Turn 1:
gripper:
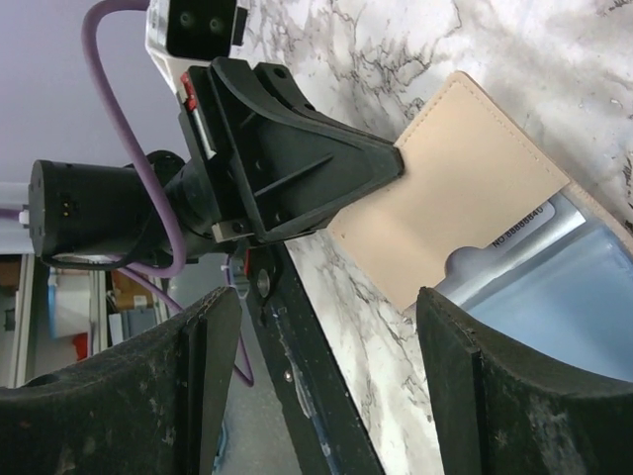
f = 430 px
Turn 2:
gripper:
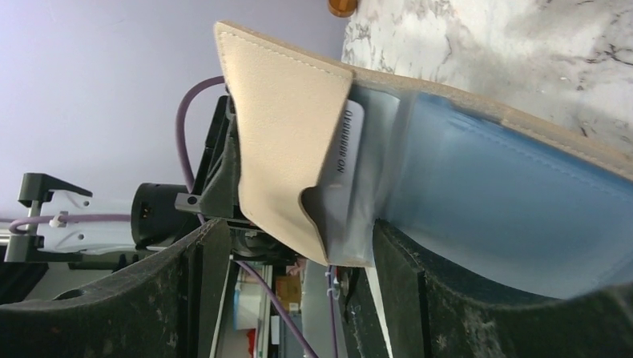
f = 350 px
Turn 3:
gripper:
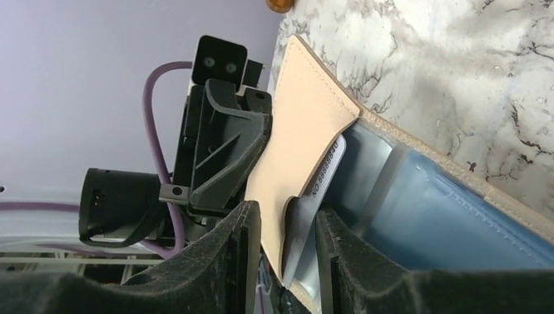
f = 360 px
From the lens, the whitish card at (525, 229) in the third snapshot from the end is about 6.4 inches away.
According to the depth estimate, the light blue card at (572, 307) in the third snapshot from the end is 6.6 inches from the camera.
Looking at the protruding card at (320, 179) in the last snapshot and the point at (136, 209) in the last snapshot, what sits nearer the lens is the protruding card at (320, 179) in the last snapshot.
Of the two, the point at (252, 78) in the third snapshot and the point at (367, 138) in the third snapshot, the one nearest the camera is the point at (367, 138) in the third snapshot.
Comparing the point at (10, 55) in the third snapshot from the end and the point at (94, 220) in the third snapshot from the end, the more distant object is the point at (10, 55) in the third snapshot from the end.
